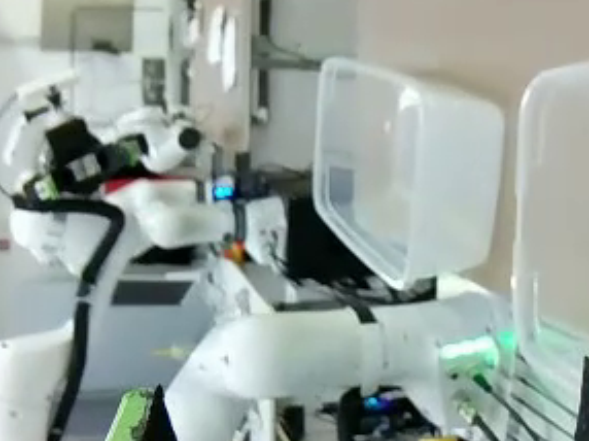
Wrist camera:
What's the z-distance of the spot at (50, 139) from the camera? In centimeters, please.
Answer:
87.3 cm
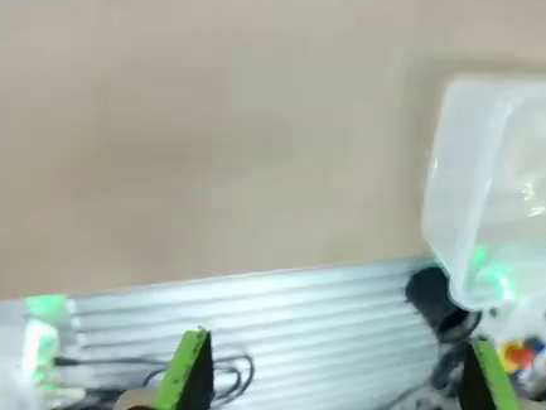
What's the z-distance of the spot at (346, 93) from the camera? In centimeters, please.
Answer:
35.5 cm
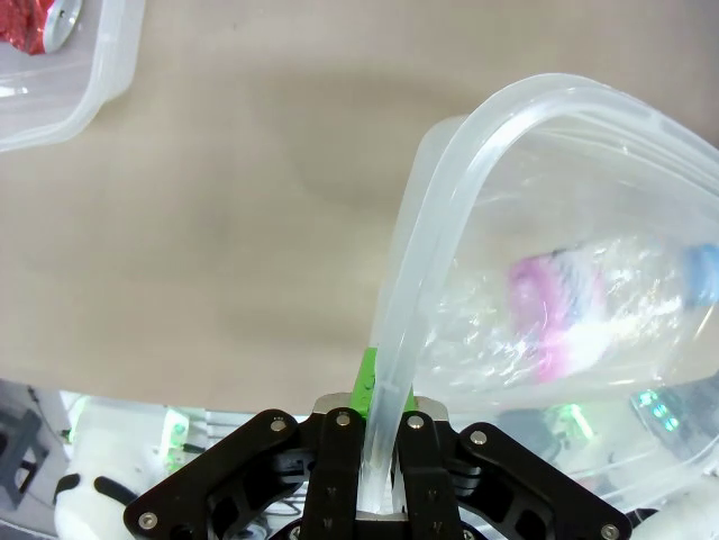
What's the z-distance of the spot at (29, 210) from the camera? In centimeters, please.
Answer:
25.6 cm
